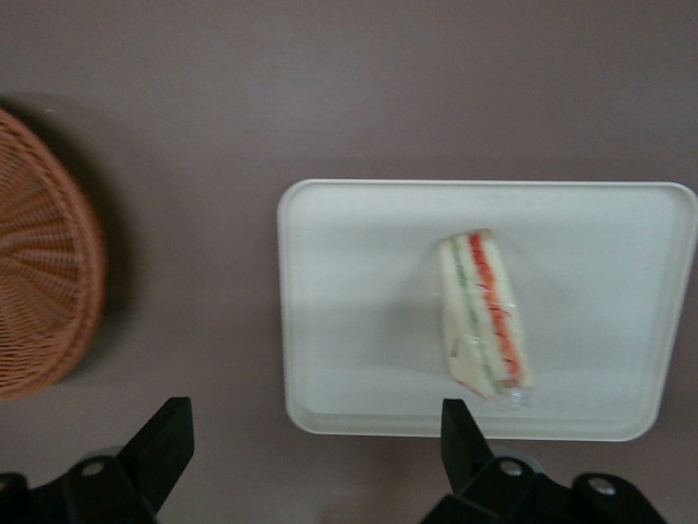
Prompt: Looking at this picture, how long is the whole sandwich? In millimeters, please. No need to be exact.
Response: about 145 mm

Prompt: How far from the camera would you say the reddish-brown basket is? In millimeters, please. No need to be exact.
Response: about 416 mm

Prompt: I want the one farther from the camera, the whole sandwich or the tray.
Response: the tray

